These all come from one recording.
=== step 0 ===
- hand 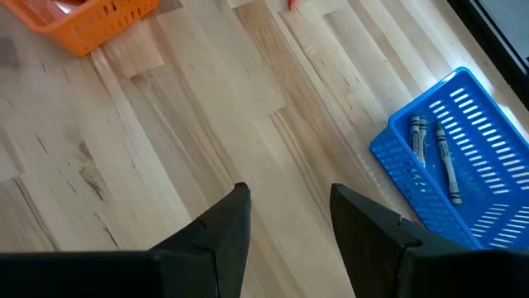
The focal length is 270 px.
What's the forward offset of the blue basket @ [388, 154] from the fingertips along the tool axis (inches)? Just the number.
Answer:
5.1
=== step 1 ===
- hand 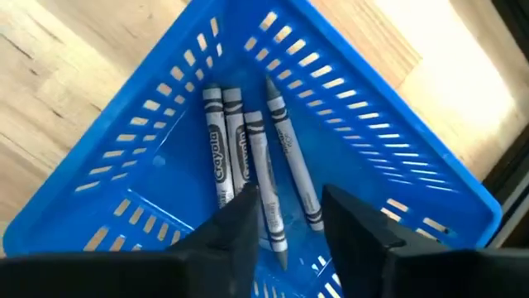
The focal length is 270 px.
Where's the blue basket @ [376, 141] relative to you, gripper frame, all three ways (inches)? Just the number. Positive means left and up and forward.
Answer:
[-1.6, +0.5, +1.1]
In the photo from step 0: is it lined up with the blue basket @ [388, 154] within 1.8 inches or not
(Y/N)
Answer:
N
